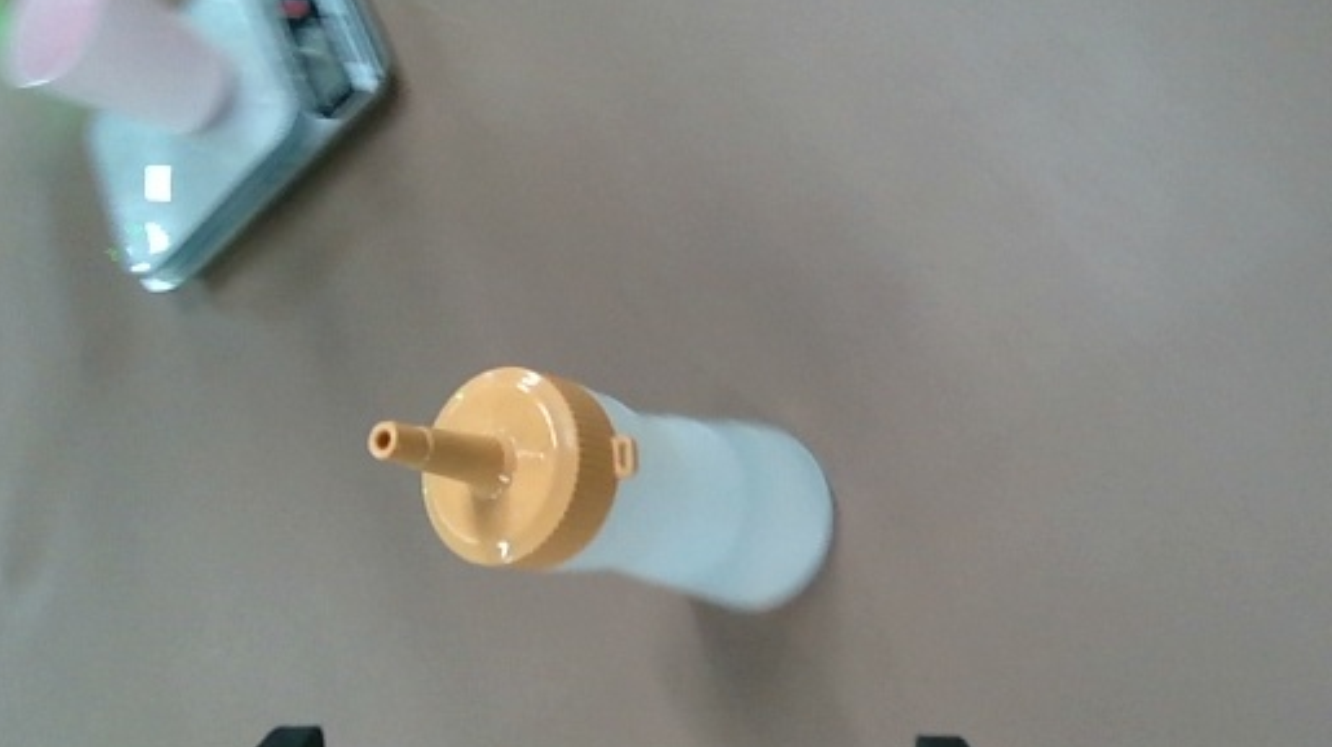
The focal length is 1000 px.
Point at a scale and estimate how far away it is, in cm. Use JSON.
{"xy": [252, 127], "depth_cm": 54.5}
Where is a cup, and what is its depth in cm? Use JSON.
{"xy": [109, 34], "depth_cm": 49.0}
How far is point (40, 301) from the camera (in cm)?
68.0
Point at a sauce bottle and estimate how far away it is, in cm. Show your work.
Pixel: (637, 502)
Opposite edges: (586, 571), (615, 400)
Span in pixels = √((615 - 586)² + (571 - 400)²) = 173 px
True span ≈ 4.7 cm
Distance = focal length · true span / span in pixels = 1000 · 4.7 / 173 = 27.2 cm
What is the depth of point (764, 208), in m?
0.42
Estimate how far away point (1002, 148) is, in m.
0.38
